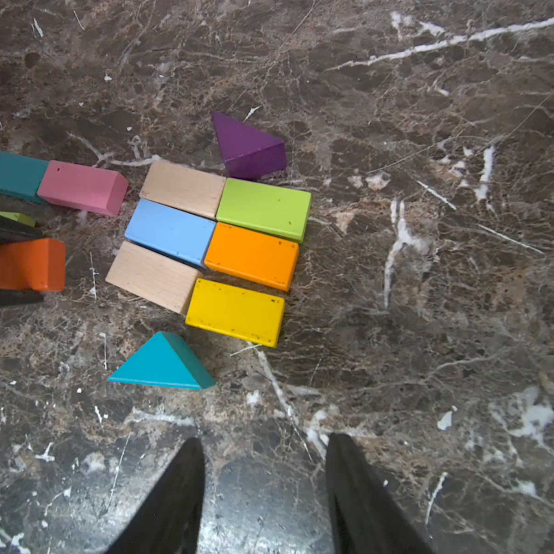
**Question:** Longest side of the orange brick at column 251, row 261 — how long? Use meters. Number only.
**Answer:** 0.06

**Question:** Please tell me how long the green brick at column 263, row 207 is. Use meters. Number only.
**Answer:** 0.06

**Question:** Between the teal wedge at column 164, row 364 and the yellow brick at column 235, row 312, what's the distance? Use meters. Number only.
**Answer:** 0.05

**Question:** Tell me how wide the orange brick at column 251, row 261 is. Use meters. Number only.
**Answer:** 0.03

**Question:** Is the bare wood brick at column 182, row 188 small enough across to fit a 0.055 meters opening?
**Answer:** Yes.

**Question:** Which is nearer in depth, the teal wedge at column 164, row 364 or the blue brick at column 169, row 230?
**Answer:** teal wedge

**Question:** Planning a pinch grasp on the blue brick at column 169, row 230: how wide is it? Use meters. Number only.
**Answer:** 0.03

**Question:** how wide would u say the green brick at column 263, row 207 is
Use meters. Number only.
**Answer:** 0.03

